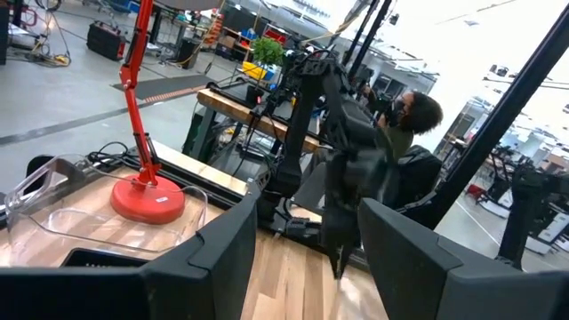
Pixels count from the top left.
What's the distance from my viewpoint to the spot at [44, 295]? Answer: Somewhere near 0.034 m.
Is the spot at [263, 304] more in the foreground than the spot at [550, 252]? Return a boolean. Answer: true
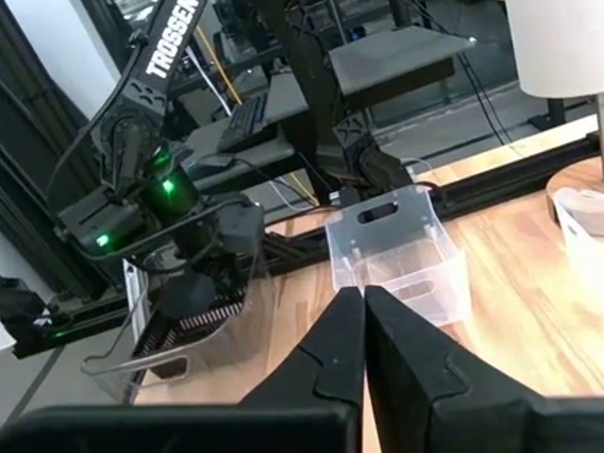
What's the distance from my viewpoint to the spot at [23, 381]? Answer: Somewhere near 2.588 m.
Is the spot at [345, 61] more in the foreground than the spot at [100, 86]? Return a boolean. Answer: true
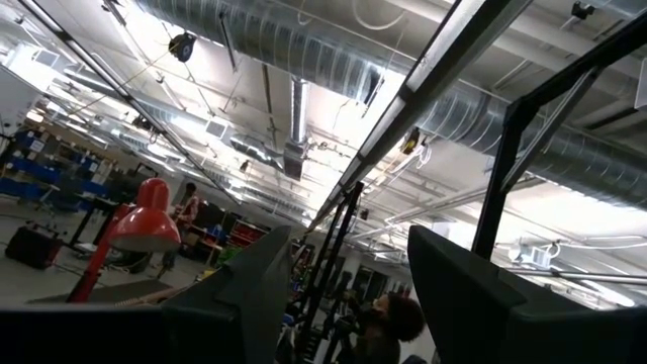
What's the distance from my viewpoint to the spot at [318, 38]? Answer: Somewhere near 2.325 m.
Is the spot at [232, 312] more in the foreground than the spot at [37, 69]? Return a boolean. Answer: true
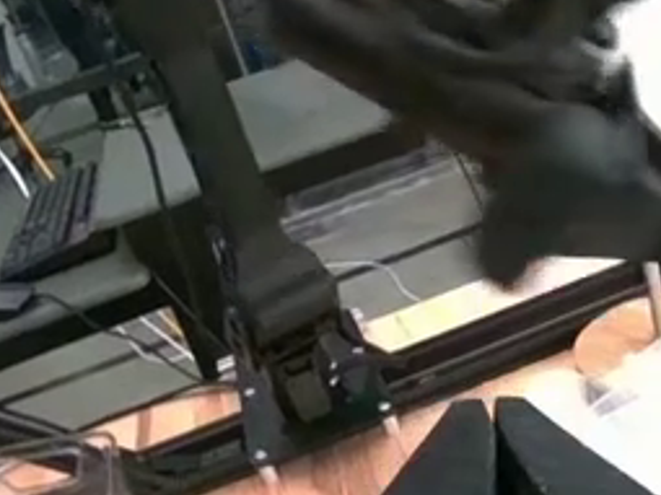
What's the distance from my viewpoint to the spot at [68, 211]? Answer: Somewhere near 1.288 m.
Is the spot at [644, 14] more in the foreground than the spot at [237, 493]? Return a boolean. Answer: true
